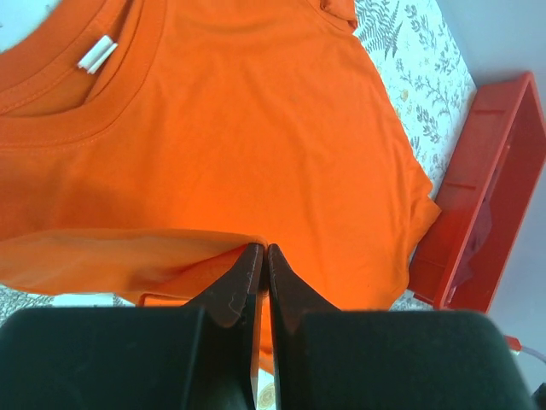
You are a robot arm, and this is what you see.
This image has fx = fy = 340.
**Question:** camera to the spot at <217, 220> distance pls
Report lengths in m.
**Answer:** 0.319 m

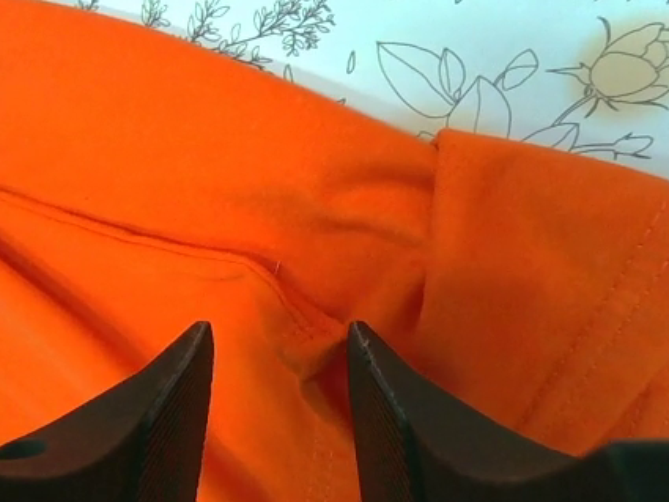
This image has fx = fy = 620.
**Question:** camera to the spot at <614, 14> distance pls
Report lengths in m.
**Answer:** 0.140 m

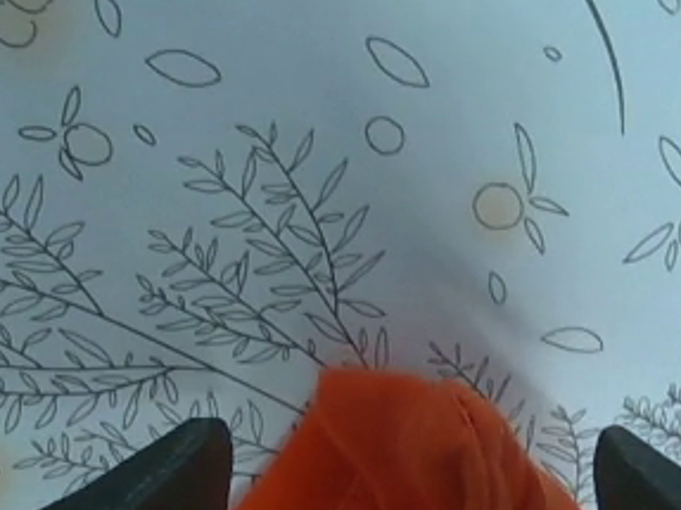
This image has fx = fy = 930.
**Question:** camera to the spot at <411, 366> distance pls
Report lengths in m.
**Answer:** 0.162 m

